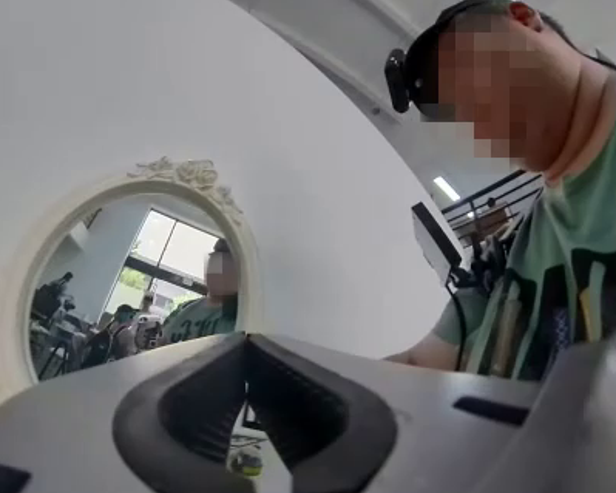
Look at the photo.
Compute the depth of point (303, 88) in camera coordinates. (Unit: m) No need to be exact. Answer: 1.04 meters
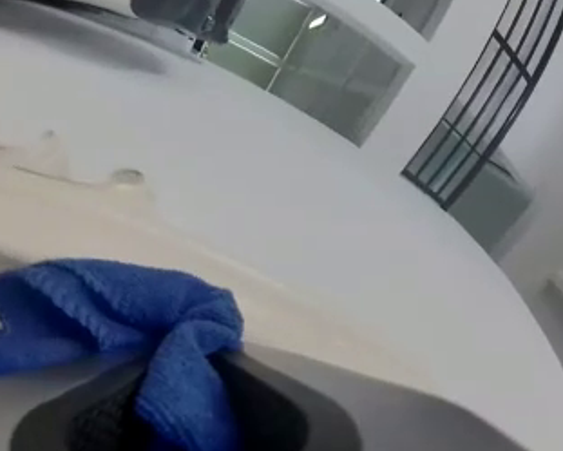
Compute the depth of the blue cloth seen at (98, 314) in camera coordinates. (Unit: m) No need to be exact. Answer: 0.08 meters
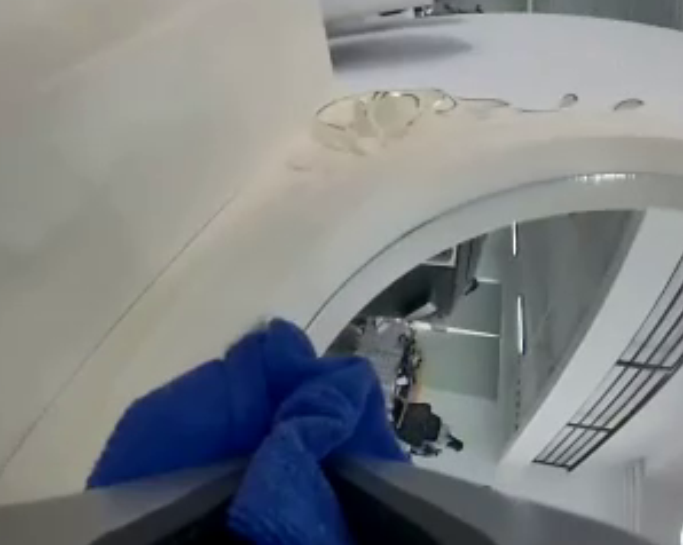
Compute the depth of point (328, 399) in camera coordinates. (Unit: m) No need to be exact. Answer: 0.10 meters
